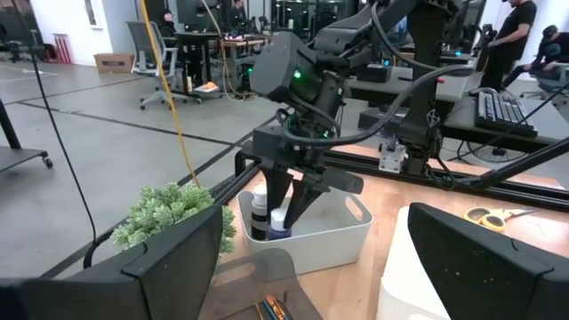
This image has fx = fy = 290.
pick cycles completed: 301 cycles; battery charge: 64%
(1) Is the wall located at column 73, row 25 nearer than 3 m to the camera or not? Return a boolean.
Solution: False
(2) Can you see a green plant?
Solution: Yes, on the left.
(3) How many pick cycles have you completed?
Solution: I have completed 301 pick cycles.
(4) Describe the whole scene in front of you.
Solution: A black robot arm is reaching into a light-coloured bin holding bottles on a wooden tabletop, with a green plant, a tray of pencil-like sticks and yellow-handled scissors nearby. Dark gripper jaws show at the bottom edge of the view. Behind the table is an open workspace with desks, office chairs, a keyboard and a few people.
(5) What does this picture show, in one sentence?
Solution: It shows a black robot arm with its gripper at some bottles in a light-coloured bin on a wooden table, in a busy office or lab.
